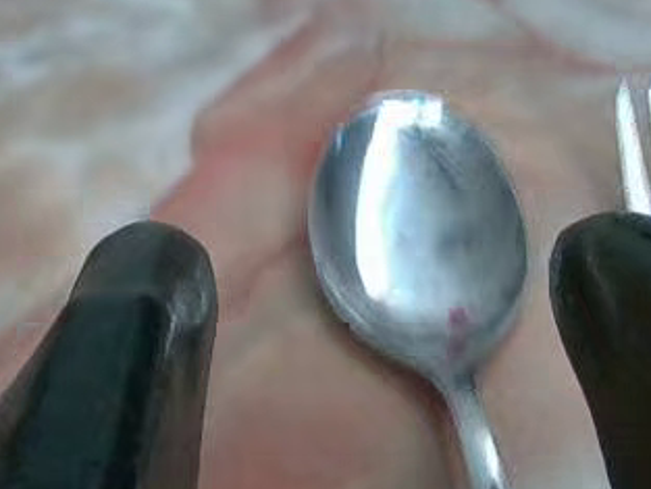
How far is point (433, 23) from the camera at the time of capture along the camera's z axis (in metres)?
0.24

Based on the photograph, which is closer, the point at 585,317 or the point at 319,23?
the point at 585,317

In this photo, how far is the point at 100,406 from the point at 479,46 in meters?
0.19

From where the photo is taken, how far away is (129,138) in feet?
0.72

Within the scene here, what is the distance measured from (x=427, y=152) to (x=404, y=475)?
63 mm

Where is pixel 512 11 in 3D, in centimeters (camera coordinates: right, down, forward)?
(5.3, -6.7, 24.5)

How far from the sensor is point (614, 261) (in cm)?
9.1

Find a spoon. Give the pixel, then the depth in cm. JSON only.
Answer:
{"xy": [425, 259], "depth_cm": 15.6}

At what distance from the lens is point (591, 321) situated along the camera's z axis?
0.10m

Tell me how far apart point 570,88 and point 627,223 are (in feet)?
0.42

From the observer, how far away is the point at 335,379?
156 mm

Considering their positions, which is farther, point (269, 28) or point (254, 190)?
point (269, 28)

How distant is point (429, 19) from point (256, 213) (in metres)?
0.09

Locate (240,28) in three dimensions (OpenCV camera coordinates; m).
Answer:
(-0.026, -0.065, 0.254)

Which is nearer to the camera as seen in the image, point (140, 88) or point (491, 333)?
point (491, 333)

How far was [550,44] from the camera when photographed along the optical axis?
23.1cm

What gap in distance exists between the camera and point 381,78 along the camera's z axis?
0.23 m

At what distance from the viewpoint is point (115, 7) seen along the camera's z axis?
270mm
